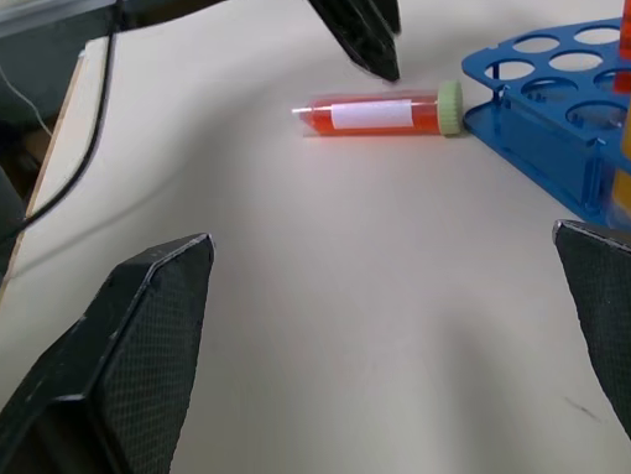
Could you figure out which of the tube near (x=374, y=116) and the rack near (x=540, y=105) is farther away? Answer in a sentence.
Of the tube near (x=374, y=116) and the rack near (x=540, y=105), the one with the larger depth is the tube.
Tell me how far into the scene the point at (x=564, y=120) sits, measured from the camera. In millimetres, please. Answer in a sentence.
In camera coordinates, the point at (x=564, y=120) has a depth of 224 millimetres.
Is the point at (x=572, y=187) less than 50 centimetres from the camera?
Yes.
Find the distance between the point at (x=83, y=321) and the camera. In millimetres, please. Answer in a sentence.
From the lens, the point at (x=83, y=321) is about 67 millimetres away.
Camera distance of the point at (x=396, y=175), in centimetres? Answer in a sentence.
The depth of the point at (x=396, y=175) is 29 centimetres.
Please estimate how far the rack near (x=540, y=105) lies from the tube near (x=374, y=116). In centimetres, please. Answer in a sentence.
As the crow flies, the rack near (x=540, y=105) to the tube near (x=374, y=116) is 11 centimetres.
